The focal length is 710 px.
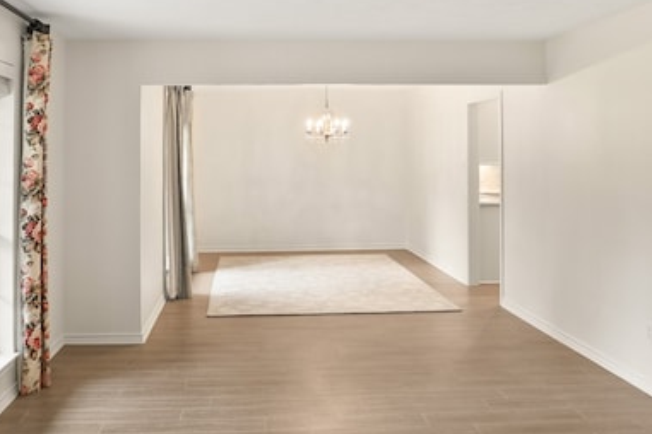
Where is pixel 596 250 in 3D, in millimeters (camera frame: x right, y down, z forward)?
(1979, 243, 5116)

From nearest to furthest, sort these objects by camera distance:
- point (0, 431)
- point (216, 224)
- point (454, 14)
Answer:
1. point (0, 431)
2. point (454, 14)
3. point (216, 224)

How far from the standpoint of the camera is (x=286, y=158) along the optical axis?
38.7 feet

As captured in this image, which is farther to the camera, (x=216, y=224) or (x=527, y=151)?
(x=216, y=224)

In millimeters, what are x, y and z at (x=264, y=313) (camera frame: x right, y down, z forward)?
(-595, 938, 6892)

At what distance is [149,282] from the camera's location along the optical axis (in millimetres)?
6383

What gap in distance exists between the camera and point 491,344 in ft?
18.5

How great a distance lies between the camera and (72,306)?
5.69 metres

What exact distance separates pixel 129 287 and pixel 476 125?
15.0ft

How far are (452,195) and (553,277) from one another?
322cm

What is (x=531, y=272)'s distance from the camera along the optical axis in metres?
6.33

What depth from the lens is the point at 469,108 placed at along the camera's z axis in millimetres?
8156

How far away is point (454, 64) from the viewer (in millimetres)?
5769

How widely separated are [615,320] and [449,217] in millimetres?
4393

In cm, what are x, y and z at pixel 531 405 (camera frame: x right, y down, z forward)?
(124, 114, 424)

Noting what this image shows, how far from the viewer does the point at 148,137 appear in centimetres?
610

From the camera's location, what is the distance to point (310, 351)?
18.1ft

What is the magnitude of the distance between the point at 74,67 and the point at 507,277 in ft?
14.3

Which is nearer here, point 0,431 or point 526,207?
point 0,431

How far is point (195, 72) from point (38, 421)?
9.31 ft

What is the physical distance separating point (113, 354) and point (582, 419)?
11.1 feet

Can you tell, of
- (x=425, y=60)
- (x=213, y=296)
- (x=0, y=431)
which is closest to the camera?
(x=0, y=431)

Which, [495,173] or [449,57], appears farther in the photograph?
[495,173]
